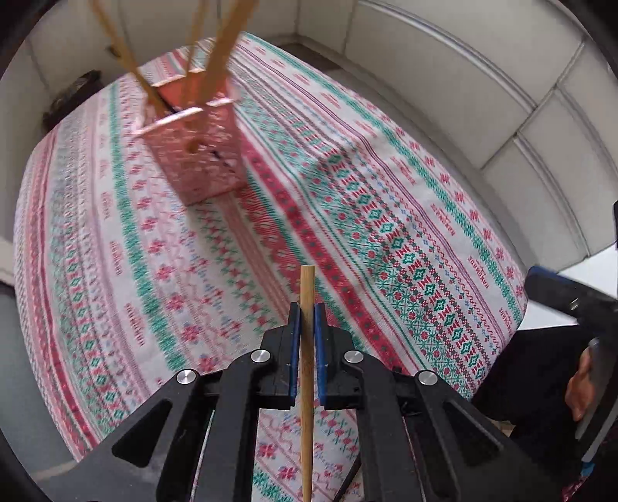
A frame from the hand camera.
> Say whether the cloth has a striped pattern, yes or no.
Yes, it does.
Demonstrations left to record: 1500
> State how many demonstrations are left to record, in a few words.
1500 demonstrations
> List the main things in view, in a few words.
Patterned cloth, pink holder, wooden sticks, black gripper, hand
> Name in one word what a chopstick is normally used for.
Eating
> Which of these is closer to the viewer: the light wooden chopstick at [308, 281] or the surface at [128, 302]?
Looks like the light wooden chopstick at [308, 281].
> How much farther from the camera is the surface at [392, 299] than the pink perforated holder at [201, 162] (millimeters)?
By about 28 millimeters.
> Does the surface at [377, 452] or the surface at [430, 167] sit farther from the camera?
It's the surface at [430, 167].
